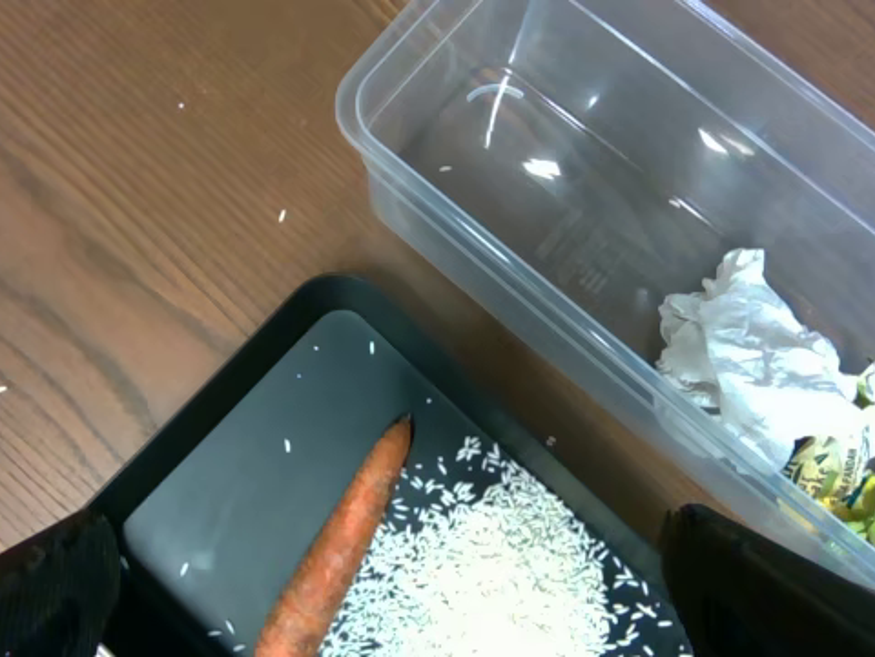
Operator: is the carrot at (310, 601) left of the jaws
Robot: yep
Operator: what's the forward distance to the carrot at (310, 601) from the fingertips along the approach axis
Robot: 0.11 m ahead.
